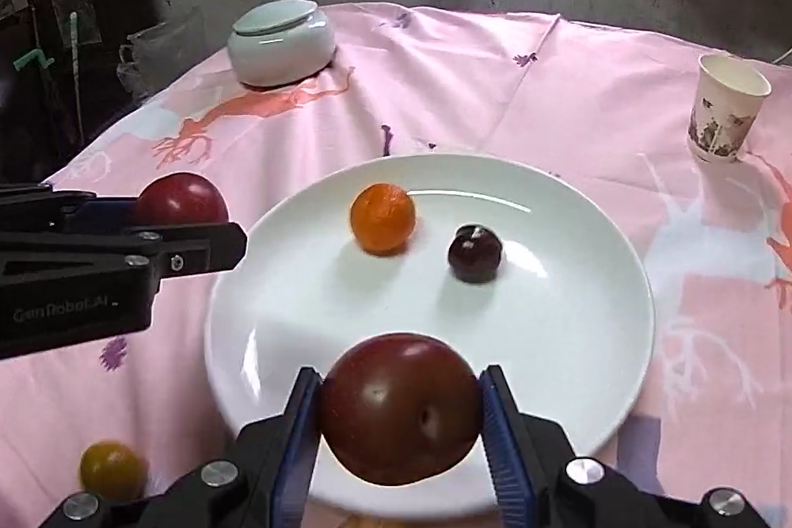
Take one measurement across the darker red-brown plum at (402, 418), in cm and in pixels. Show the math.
Physical span: about 3.8 cm
Edges: (375, 336), (423, 480)
Span in the image = sqrt((423 - 375)^2 + (480 - 336)^2) = 152 px
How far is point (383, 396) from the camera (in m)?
0.109
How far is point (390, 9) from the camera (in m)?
0.691
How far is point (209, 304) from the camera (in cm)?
27.5
